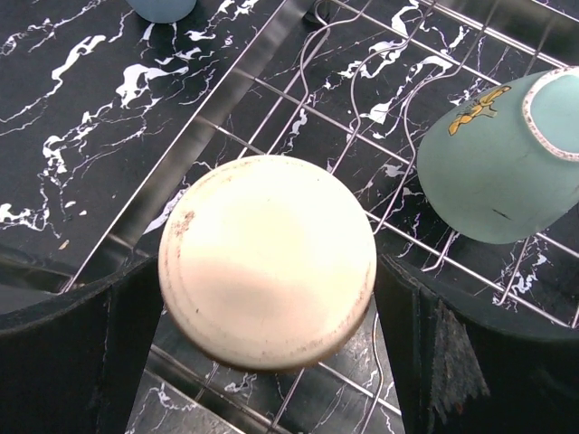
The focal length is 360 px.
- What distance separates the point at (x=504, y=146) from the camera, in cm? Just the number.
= 15.5
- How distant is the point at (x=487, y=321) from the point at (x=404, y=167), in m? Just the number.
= 0.197
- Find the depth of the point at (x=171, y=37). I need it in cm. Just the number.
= 28.4
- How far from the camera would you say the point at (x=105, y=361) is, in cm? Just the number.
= 9.6
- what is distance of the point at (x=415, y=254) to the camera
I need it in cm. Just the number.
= 24.2
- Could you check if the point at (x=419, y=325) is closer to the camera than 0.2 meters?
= yes
